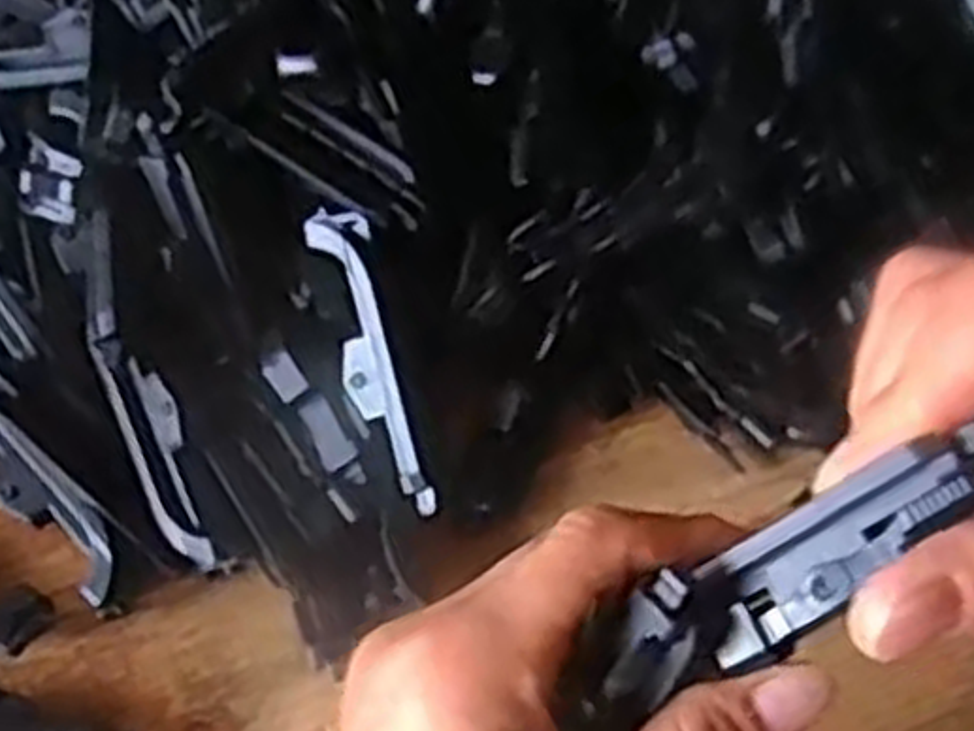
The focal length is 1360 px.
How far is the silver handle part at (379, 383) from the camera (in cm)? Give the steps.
Endpoints: (343, 211), (422, 519)
Actual size ≈ 7.7 cm
Size in the image = √((422 − 343)² + (519 − 211)²) = 318 px
Depth = focal length × actual size ÷ size in the image = 1360 × 7.7 ÷ 318 = 32.9 cm
